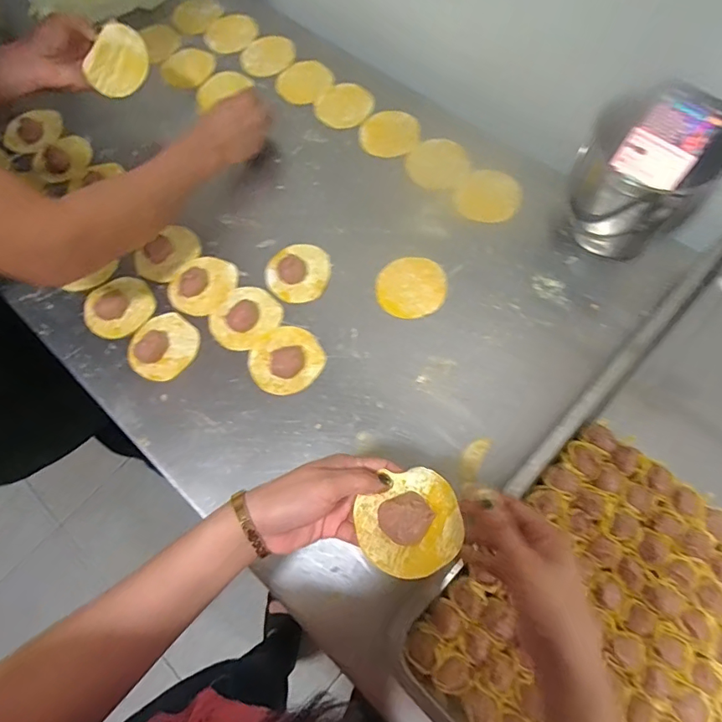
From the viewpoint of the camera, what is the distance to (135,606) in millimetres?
316

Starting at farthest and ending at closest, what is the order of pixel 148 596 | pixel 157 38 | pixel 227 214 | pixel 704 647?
pixel 157 38 > pixel 227 214 > pixel 704 647 > pixel 148 596

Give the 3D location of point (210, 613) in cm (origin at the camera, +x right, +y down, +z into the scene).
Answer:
(-34.0, 57.1, 109.0)

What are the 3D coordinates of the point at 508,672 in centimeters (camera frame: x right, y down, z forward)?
(12.5, 26.3, 40.8)

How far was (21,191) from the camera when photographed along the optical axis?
42.8cm

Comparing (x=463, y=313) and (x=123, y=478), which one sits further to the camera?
(x=123, y=478)

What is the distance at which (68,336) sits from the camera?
1.939 feet

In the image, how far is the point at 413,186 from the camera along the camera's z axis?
64.2cm

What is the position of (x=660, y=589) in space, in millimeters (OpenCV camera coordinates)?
(259, 198, 418)

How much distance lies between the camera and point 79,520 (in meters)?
1.23

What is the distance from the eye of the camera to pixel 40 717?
0.29 metres

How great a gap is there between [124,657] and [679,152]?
2.159ft

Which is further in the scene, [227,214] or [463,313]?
[227,214]

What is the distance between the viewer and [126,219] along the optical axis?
488 millimetres

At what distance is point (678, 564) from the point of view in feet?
1.41

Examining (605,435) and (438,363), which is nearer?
(605,435)

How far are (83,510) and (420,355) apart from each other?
1123 millimetres

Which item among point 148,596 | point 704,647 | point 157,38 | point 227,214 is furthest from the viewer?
point 157,38

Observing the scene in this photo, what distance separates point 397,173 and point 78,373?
0.47 metres

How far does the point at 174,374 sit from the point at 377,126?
1.424 ft

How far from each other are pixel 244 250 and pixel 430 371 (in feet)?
0.95

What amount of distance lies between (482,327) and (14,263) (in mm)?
490

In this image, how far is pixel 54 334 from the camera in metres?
0.59
